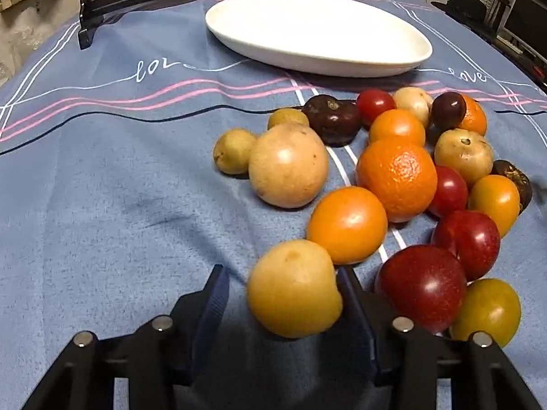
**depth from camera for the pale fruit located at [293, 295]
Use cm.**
That's 9.1 centimetres.

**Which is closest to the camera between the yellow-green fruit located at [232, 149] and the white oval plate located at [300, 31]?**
Going with the yellow-green fruit.

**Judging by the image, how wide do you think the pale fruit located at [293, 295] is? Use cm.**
3.4 centimetres or so.

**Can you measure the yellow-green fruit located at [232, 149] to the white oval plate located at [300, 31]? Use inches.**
Close to 9.0 inches.

